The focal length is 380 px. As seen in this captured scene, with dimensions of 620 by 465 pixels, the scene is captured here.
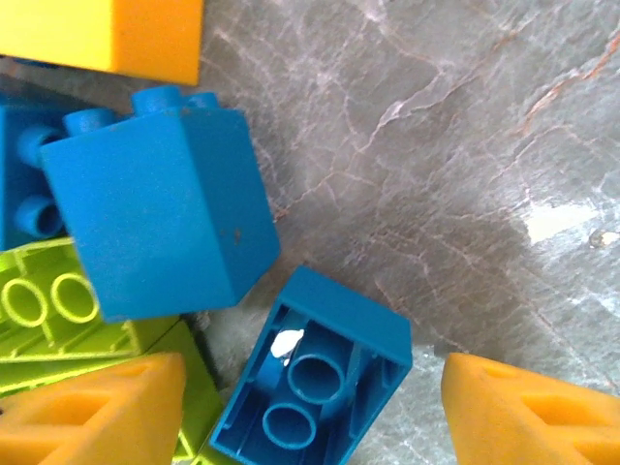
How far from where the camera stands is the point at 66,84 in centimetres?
10.2

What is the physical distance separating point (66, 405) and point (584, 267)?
0.373 feet

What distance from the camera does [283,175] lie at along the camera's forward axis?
3.81 inches

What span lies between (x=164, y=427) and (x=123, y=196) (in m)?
0.050

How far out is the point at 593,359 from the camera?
93 millimetres

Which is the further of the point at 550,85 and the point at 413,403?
the point at 413,403

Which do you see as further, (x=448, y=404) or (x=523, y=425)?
(x=448, y=404)

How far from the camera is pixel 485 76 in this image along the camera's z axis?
0.081 metres

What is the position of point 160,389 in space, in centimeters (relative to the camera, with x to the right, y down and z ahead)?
(-3.2, 3.4, 7.9)

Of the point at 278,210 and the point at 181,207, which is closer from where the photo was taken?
the point at 181,207

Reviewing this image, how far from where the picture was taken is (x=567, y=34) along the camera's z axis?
0.250ft

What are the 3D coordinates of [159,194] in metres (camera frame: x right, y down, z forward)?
(-0.029, -0.006, 0.070)

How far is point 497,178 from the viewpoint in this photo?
8.6cm

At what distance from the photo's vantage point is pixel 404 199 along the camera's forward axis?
0.092 m

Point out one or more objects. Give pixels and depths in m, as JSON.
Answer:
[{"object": "flat orange-yellow brick", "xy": [108, 33], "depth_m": 0.063}, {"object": "lime green brick", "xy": [48, 310], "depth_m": 0.097}, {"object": "grey marbled table", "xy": [465, 145], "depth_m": 0.086}, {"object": "bigger blue brick", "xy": [160, 214], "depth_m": 0.071}]

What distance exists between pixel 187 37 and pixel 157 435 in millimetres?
87

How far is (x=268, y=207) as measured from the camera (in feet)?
0.323
